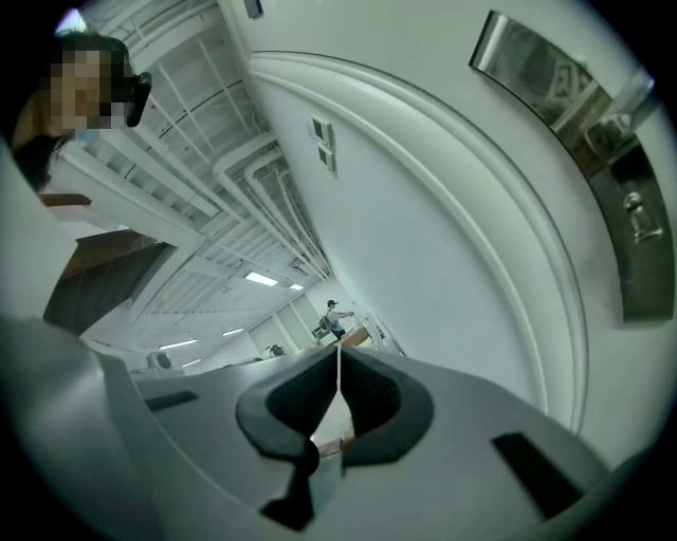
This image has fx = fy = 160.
What's the distance to the point at (446,152) from the camera position in millimetres?
157 millimetres

What depth would a depth sensor at the camera report for the point at (337,169) in millimetres?
499 millimetres

Out of the point at (313,145) and the point at (251,215), which one is the farther away?
the point at (251,215)

